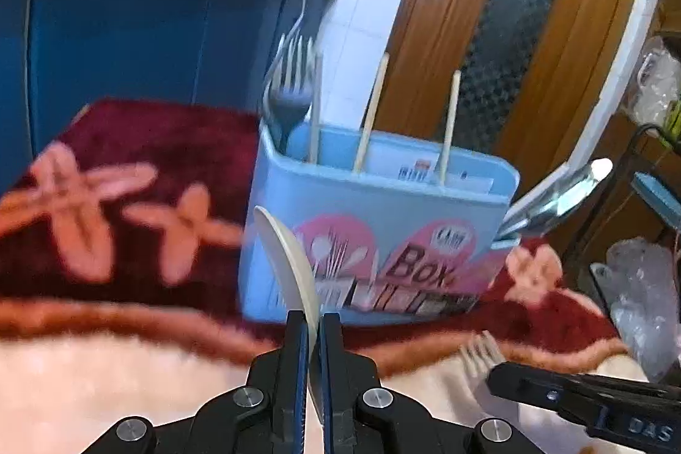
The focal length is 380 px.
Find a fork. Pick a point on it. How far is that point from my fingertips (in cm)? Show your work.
Where the fingertips would meet: at (316, 323), depth ≈ 13.1 cm
Fork: at (289, 91), depth ≈ 20.6 cm
Forward = object depth - fingertip depth = 20.6 - 13.1 = 7.5 cm
Right of the fingertips ≈ -1.6 cm
Down from the fingertips ≈ -11.1 cm
Total distance = √(forward² + right² + down²) = √(7.5² + (-1.6)² + (-11.1)²) = 13.5 cm
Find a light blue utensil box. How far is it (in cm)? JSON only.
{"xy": [394, 245], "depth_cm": 20.8}
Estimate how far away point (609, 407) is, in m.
0.11
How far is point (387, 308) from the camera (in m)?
0.24
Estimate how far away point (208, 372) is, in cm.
18.5
